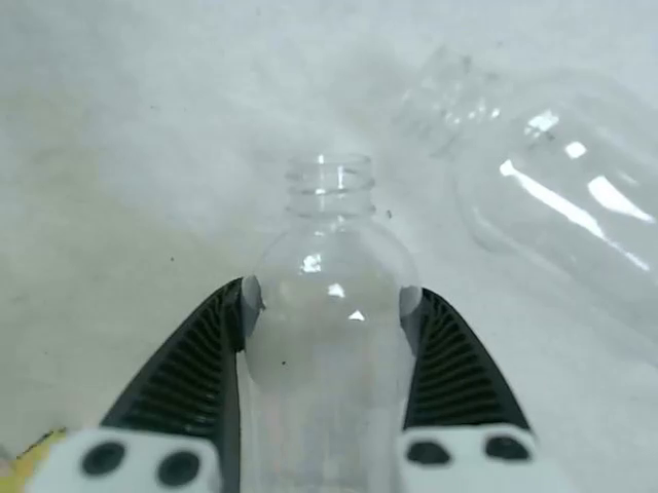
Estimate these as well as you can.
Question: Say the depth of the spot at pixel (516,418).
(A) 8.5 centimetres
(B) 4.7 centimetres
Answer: (A)

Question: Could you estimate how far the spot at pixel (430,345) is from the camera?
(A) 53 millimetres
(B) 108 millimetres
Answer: (B)

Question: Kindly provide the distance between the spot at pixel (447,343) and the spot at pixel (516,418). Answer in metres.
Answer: 0.025 metres.

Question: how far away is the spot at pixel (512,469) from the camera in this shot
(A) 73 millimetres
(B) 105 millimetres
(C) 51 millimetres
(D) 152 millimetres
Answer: (A)

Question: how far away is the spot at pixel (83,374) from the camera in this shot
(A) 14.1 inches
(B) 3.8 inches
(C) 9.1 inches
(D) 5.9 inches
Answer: (D)

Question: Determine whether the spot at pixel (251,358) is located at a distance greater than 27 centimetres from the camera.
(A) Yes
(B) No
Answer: (B)

